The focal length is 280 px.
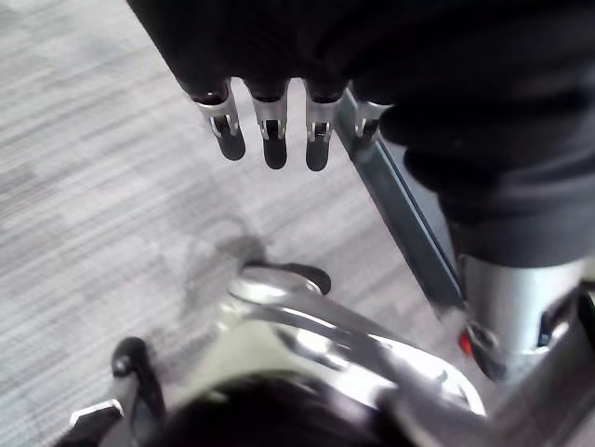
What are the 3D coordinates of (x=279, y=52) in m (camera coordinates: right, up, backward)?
(-0.007, 0.045, -0.072)

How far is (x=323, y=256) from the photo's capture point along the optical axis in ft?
2.046

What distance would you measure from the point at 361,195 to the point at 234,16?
60.5cm

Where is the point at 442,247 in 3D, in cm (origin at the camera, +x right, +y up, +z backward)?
(25.4, -2.9, -52.8)

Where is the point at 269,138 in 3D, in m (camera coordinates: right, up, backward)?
(-0.021, 0.053, -0.162)

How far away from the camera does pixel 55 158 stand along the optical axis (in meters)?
0.538

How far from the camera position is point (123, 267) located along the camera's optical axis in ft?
1.806

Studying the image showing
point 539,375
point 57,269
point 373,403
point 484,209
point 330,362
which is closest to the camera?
point 484,209

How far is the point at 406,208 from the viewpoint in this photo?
558mm

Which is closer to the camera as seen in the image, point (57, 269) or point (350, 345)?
point (350, 345)

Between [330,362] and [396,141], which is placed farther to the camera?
[330,362]

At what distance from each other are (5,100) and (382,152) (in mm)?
718

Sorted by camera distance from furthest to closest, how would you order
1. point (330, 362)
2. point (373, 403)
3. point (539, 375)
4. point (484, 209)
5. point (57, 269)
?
point (539, 375), point (57, 269), point (330, 362), point (373, 403), point (484, 209)

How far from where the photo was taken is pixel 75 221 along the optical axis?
0.539m

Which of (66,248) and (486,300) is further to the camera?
(66,248)

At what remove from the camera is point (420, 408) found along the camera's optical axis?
0.601 ft

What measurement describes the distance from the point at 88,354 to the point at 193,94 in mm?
628

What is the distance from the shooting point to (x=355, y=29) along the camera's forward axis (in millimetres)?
54

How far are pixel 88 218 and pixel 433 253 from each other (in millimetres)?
673

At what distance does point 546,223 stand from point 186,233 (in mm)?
593

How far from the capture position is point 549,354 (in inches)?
27.32

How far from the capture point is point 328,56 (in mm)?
63

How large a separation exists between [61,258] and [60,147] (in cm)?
21.1
